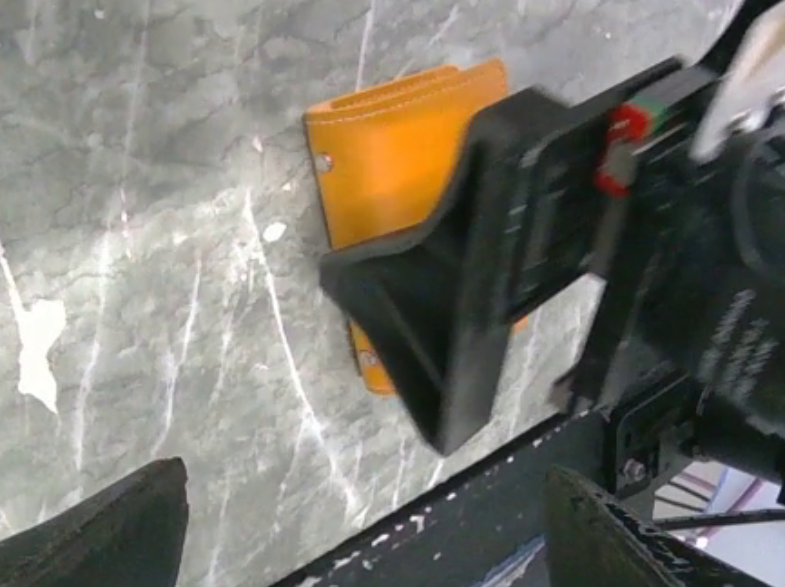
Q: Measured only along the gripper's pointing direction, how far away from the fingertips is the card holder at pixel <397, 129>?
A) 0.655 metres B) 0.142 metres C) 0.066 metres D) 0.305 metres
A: B)
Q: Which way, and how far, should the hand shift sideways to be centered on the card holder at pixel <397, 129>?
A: Right by 0.006 metres.
